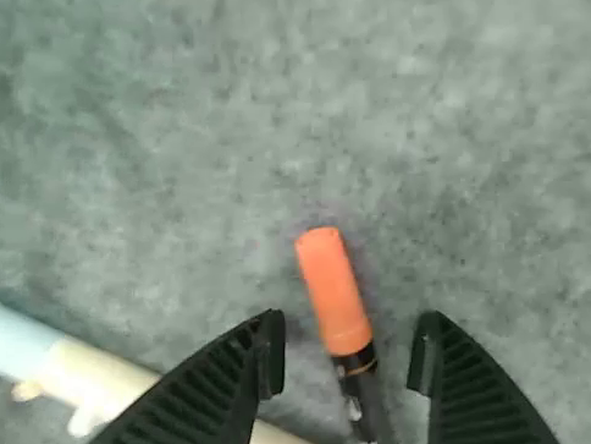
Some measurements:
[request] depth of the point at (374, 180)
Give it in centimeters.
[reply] 11.3 cm
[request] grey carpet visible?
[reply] Yes
